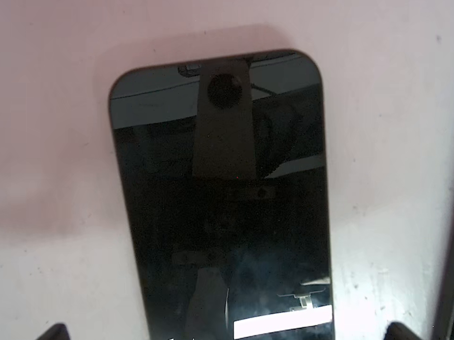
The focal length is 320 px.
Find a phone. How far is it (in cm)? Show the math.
Pixel: (218, 125)
Endpoints: (136, 265), (328, 239)
Apparent size = sqrt((328 - 136)**2 + (265 - 239)**2) = 194 px
Physical size ~ 7.2 cm
Depth = focal length * physical size / apparent size = 320 * 7.2 / 194 = 11.9 cm
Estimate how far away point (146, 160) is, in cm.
11.1
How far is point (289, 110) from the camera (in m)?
0.109
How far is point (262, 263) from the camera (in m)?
0.120
